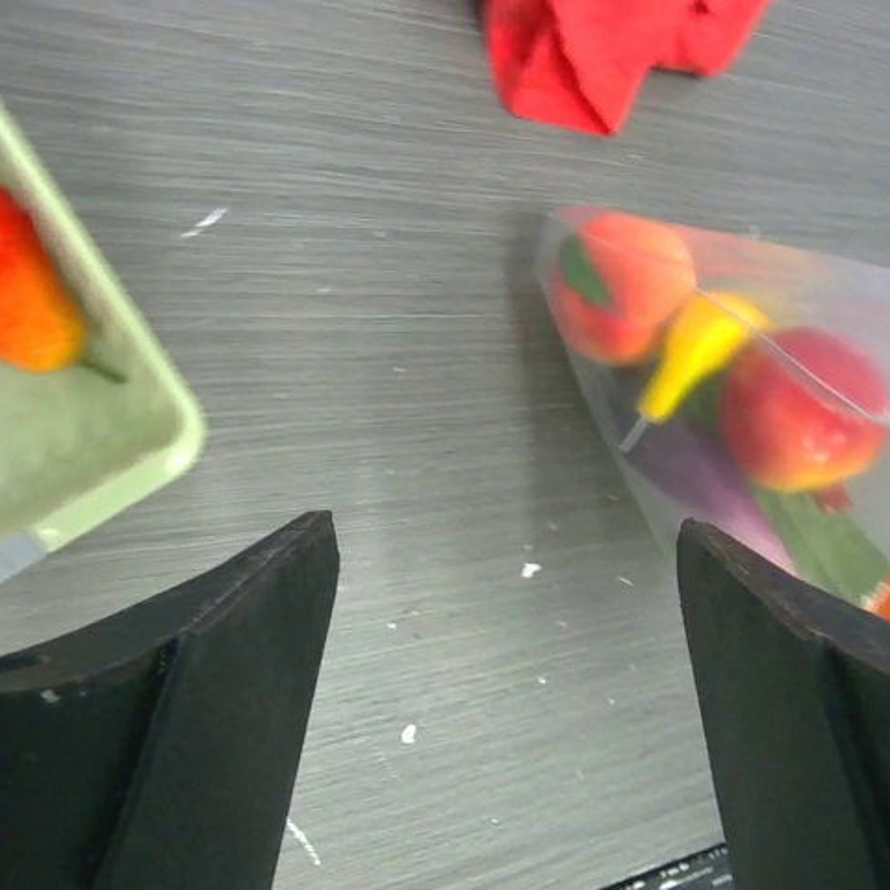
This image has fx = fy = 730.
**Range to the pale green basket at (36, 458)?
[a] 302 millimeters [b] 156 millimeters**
a

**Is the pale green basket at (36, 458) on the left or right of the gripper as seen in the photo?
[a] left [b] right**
a

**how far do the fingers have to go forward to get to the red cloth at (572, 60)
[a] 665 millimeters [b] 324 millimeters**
b

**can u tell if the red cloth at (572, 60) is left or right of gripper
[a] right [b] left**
a

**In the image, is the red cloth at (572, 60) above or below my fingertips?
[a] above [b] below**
a

